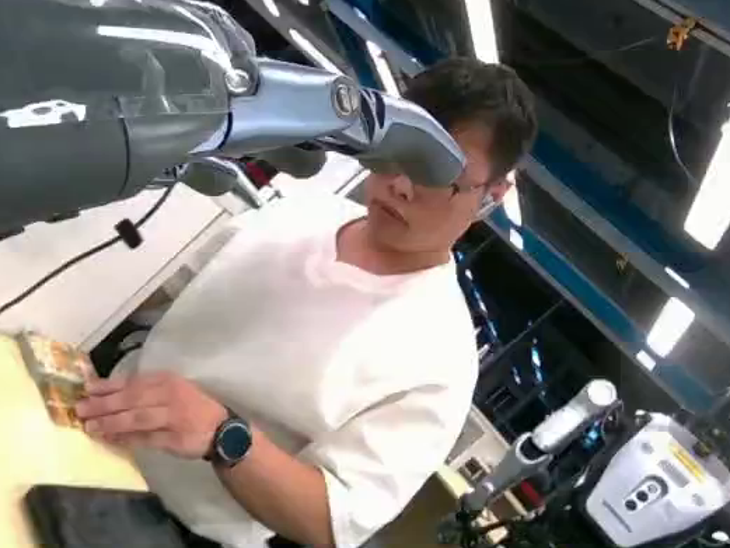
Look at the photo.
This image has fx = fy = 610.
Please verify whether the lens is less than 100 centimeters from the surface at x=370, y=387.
yes
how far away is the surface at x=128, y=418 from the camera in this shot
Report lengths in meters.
Approximately 0.536 meters.
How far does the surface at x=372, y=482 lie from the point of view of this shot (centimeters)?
That's 64.8 centimeters.
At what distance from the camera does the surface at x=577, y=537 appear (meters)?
Depth: 1.866 meters.
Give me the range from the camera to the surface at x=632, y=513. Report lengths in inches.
Around 69.1 inches.
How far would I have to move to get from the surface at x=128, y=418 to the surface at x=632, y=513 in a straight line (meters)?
About 1.645 meters.
